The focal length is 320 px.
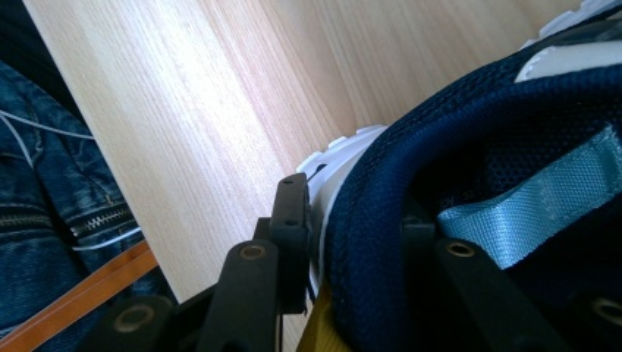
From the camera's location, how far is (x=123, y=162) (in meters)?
0.168

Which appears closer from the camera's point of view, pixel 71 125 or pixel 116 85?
pixel 116 85

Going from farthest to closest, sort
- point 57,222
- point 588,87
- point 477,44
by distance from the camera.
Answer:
1. point 57,222
2. point 477,44
3. point 588,87

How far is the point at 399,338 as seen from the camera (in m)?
0.062

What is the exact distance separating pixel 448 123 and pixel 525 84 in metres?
0.017

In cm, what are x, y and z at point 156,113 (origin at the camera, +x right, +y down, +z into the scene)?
(-8.0, -3.2, 16.6)

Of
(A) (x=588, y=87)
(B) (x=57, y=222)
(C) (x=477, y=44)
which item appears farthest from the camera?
(B) (x=57, y=222)

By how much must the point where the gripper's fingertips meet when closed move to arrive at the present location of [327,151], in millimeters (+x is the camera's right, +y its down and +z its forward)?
(0, -18, 43)

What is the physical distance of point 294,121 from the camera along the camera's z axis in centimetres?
16.1

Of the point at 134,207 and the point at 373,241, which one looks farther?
the point at 134,207

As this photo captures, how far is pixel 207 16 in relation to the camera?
16.1 centimetres

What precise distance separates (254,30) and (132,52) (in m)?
0.065

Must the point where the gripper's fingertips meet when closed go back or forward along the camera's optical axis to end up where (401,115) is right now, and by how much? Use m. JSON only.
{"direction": "forward", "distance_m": 0.045}

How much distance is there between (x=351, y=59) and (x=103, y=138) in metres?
0.136

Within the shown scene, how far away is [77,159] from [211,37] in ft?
0.394

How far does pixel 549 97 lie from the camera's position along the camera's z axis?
65 millimetres

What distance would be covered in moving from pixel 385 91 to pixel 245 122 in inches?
2.81

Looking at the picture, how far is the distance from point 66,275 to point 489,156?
205 mm

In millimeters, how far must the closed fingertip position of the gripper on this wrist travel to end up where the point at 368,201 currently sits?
42

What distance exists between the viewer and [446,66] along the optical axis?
0.507 ft

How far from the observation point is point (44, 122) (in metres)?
0.201

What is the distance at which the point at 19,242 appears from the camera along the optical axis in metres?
0.153

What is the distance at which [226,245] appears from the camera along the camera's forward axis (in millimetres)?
166

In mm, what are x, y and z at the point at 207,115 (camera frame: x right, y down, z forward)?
(-53, -31, 164)

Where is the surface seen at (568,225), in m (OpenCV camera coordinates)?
(0.065, 0.012, 0.079)

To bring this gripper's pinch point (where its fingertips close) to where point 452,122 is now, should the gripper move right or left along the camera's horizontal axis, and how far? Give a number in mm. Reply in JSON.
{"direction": "right", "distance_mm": 23}
